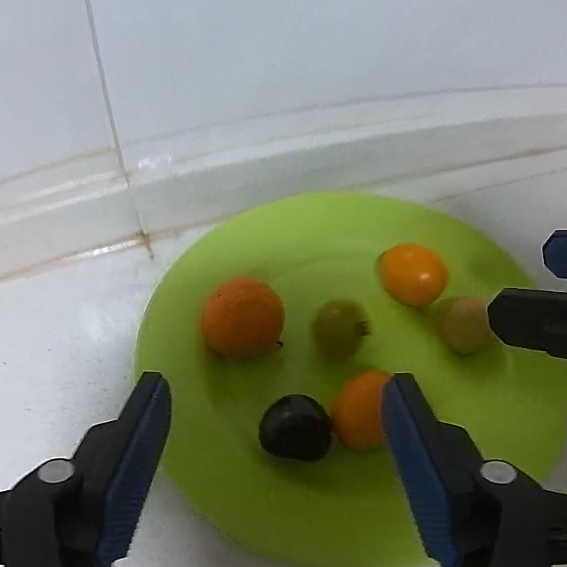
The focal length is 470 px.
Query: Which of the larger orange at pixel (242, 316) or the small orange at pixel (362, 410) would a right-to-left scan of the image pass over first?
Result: The small orange.
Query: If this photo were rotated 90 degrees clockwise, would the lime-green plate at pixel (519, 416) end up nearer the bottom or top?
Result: Bottom.
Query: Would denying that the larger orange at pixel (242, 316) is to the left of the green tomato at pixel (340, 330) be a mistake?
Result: Yes.
